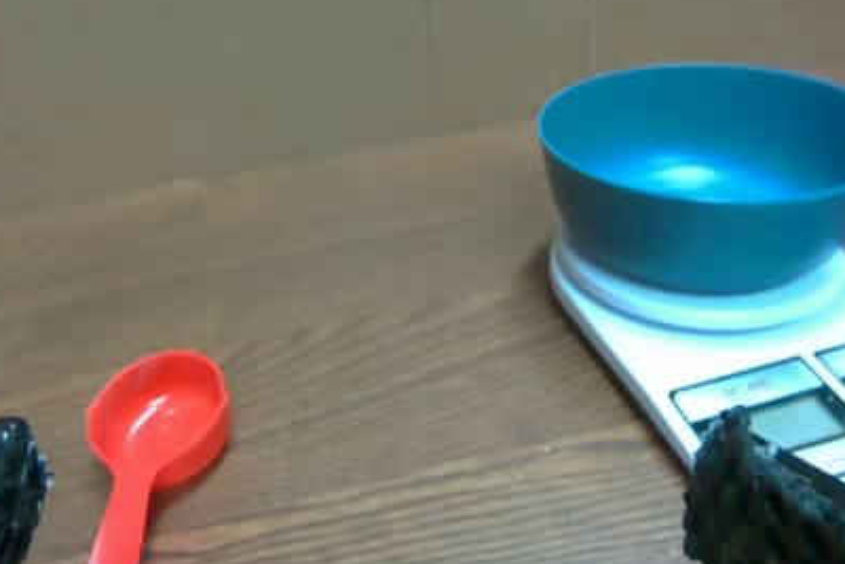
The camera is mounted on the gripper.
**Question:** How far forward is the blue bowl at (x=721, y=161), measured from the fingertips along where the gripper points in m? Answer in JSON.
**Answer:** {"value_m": 0.313}

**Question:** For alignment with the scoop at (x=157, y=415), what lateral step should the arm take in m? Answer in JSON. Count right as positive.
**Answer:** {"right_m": -0.108}

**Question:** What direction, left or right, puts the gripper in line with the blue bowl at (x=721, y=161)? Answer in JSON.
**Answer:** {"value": "right"}

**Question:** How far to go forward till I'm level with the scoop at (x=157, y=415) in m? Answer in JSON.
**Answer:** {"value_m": 0.187}

